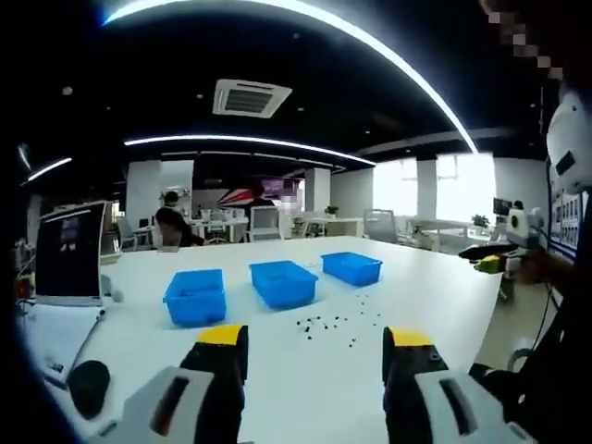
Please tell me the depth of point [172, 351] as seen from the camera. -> about 201 mm
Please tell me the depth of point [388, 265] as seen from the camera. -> about 703 mm
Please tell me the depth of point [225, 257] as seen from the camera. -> about 770 mm
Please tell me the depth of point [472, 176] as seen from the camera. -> about 3154 mm
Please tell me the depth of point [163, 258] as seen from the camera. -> about 694 mm
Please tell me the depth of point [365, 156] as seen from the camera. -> about 4823 mm
